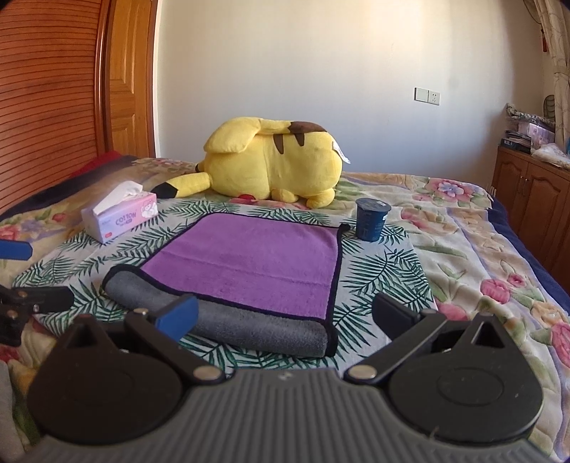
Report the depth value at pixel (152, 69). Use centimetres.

~148.7 centimetres

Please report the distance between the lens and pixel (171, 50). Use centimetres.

~144.7 centimetres

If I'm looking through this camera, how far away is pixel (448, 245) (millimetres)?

~504 millimetres

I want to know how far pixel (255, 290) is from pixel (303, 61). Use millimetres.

~1534 millimetres

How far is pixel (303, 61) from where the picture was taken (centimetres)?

~136.0 centimetres

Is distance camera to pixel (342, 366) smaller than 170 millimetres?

No

